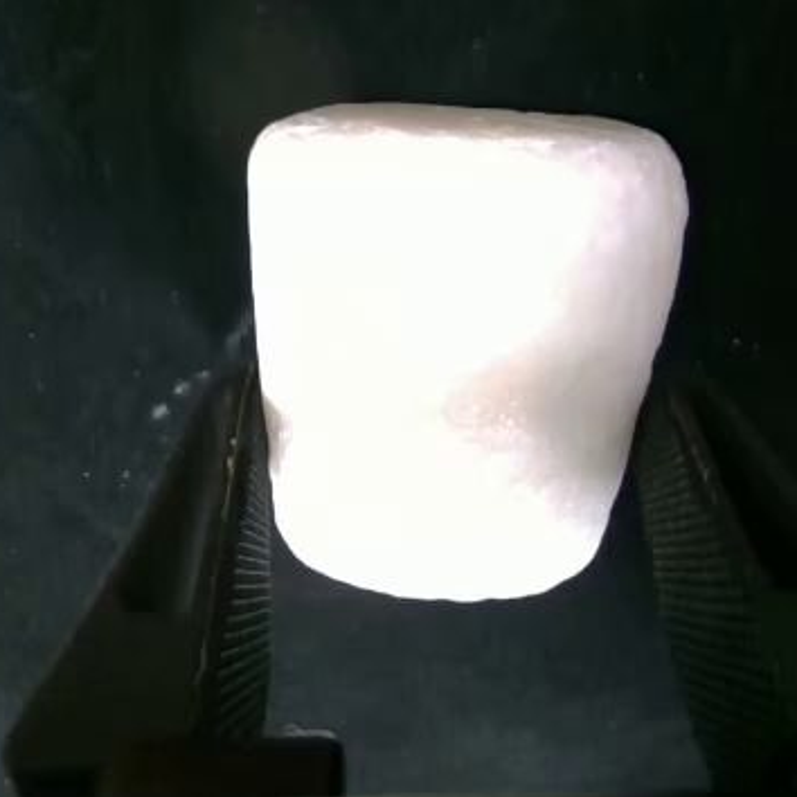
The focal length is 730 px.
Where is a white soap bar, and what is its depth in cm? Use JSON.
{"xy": [469, 233], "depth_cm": 9.8}
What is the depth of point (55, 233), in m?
0.120
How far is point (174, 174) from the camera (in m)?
0.114
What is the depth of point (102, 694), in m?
0.076
